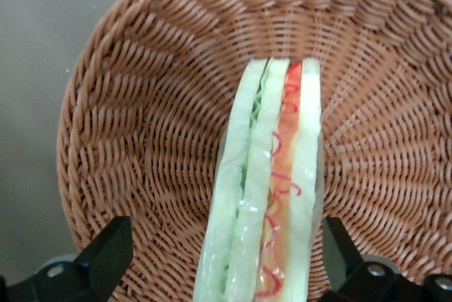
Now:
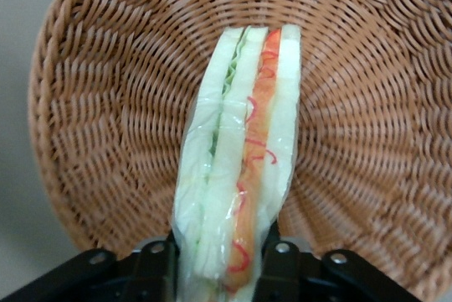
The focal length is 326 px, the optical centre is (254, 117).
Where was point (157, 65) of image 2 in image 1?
[179, 106]
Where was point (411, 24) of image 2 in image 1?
[429, 61]
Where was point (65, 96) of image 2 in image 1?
[93, 143]
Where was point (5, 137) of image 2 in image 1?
[23, 181]
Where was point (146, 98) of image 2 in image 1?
[168, 138]
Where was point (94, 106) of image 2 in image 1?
[119, 150]
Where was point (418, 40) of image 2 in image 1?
[436, 76]
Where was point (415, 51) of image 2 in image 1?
[433, 85]
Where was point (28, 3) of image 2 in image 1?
[48, 49]
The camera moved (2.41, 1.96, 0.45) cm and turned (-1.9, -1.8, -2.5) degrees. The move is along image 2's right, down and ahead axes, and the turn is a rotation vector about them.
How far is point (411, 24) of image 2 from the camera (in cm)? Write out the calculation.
In image 1: (429, 61)
Lens distortion: small
Without the rotation = (429, 61) rotated by (1.9, 1.8, 2.5) degrees = (446, 57)
Disparity in x = 446 - 411 = 35 px
Pixels from centre = 446 - 254 = 192 px
Depth = (focal length × move right - pixels from centre × move ahead) / disparity = (326 × 2.41 - 192 × 0.45) / 35 = (785.66 - 86.4) / 35 = 699.26 / 35 = 20.0 cm
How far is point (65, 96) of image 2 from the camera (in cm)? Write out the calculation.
In image 1: (93, 143)
Lens distortion: small
Without the rotation = (93, 143) rotated by (1.9, 1.8, 2.5) degrees = (105, 125)
Disparity in x = 105 - 65 = 40 px
Pixels from centre = 105 - 254 = -149 px
Depth = (focal length × move right - pixels from centre × move ahead) / disparity = (326 × 2.41 - (-149) × 0.45) / 40 = (785.66 - (-67.05)) / 40 = 852.71 / 40 = 21.3 cm
